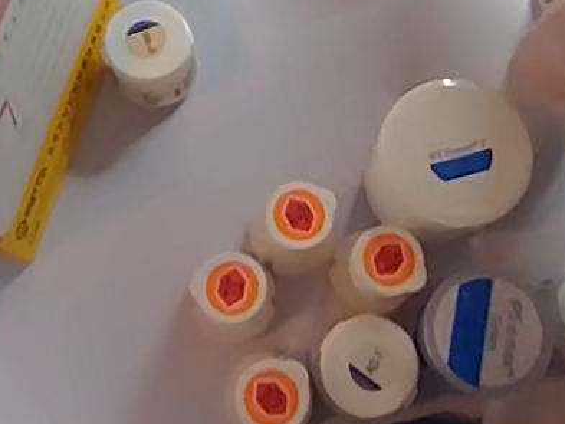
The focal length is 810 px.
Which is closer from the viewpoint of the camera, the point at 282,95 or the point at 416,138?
the point at 416,138

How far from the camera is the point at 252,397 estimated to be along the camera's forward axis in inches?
16.42

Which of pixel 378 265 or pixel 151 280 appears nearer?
pixel 378 265

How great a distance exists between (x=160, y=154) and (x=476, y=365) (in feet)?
0.76

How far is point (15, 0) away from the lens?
387mm

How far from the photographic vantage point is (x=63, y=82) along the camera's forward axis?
459mm

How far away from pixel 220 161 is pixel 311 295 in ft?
0.35

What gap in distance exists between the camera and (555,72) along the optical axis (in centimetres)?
48.6

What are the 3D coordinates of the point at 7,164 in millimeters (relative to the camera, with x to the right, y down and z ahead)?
(-145, -26, 421)

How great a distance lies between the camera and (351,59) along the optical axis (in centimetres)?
52.4

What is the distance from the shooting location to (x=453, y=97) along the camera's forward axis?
0.44m

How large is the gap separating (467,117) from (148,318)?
9.13 inches

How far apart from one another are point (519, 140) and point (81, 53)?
0.848ft

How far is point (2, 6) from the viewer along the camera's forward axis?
0.38 m

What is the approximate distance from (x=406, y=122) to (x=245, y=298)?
130 millimetres

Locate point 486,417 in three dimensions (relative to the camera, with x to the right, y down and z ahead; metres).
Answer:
(0.116, 0.115, 0.482)

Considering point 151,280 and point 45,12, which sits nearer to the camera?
point 45,12

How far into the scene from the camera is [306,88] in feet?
1.73

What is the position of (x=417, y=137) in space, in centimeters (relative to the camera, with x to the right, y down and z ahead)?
(7.4, -4.2, 44.5)

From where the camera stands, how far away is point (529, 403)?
19.27 inches
